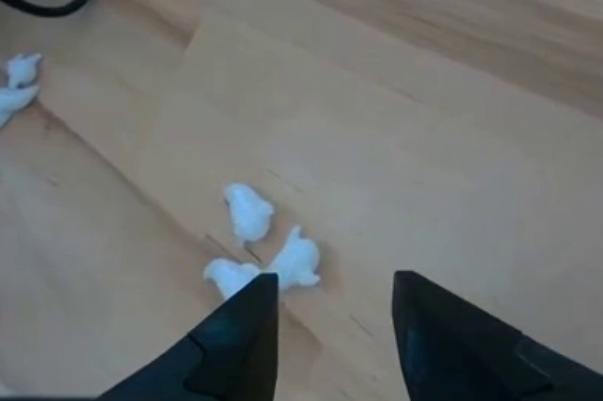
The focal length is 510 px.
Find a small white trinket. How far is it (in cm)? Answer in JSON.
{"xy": [296, 260], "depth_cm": 18.2}
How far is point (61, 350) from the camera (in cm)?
25.3
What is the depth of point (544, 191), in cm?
15.3
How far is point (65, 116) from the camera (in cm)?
28.5
